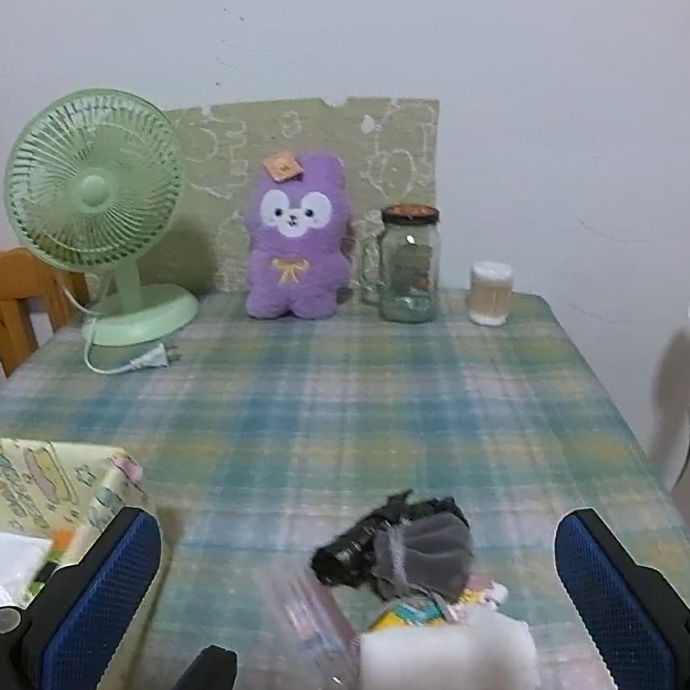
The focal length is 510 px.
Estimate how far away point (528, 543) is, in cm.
33.0
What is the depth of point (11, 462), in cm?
27.5
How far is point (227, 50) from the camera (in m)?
0.57
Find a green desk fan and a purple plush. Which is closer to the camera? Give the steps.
Green desk fan: at (94, 176), depth ≈ 45.7 cm
Purple plush: at (299, 268), depth ≈ 62.1 cm
Compare the depths: 45.7 < 62.1
Closer to the camera: green desk fan
